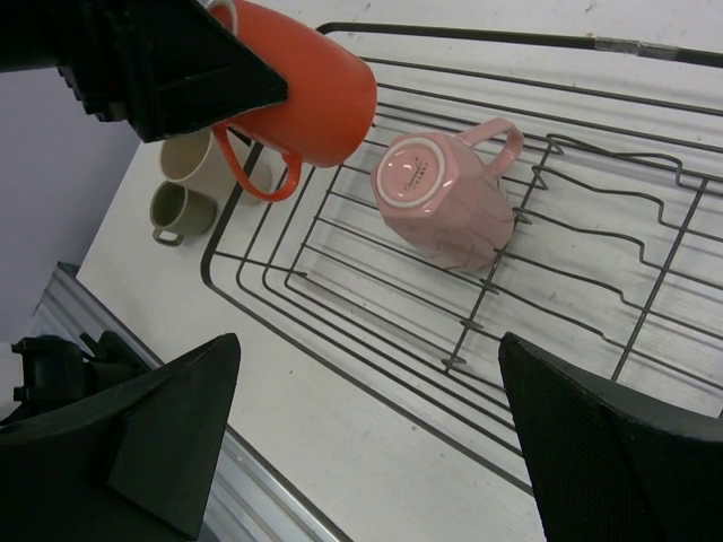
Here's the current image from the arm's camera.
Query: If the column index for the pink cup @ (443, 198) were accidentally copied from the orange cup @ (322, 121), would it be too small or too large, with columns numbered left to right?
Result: too small
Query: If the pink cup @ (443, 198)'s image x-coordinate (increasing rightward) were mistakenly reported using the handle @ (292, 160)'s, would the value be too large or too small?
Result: too small
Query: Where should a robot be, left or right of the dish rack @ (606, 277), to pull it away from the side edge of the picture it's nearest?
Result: left
